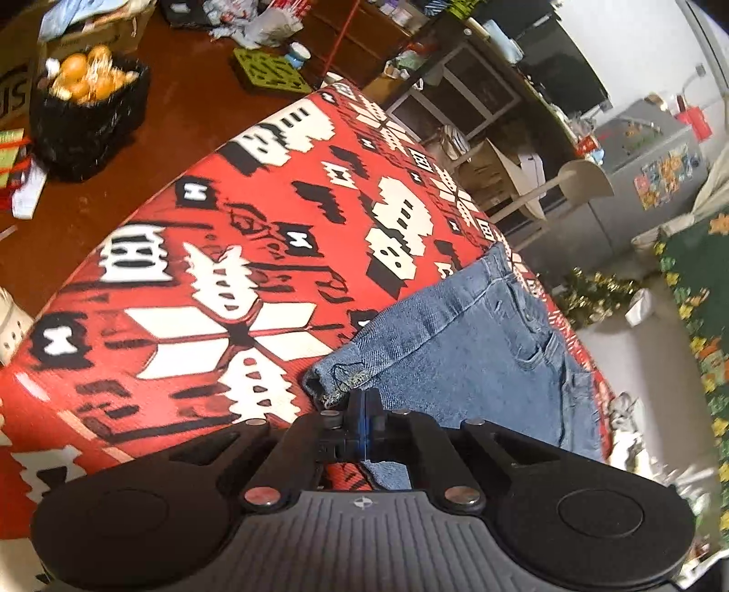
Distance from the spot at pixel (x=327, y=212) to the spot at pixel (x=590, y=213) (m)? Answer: It comes to 1.798 metres.
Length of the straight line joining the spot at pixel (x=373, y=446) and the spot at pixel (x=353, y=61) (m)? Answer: Roughly 1.775 metres in a straight line.
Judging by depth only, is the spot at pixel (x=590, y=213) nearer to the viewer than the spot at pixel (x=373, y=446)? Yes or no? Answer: No.
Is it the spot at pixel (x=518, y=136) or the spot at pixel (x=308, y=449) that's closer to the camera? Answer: The spot at pixel (x=308, y=449), it seems.
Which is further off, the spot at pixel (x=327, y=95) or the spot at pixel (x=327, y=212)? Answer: The spot at pixel (x=327, y=95) is the farther one.
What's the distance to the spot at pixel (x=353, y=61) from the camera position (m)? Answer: Estimated at 1.312 metres.
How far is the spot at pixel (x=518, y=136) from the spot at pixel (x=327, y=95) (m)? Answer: approx 1.668 metres
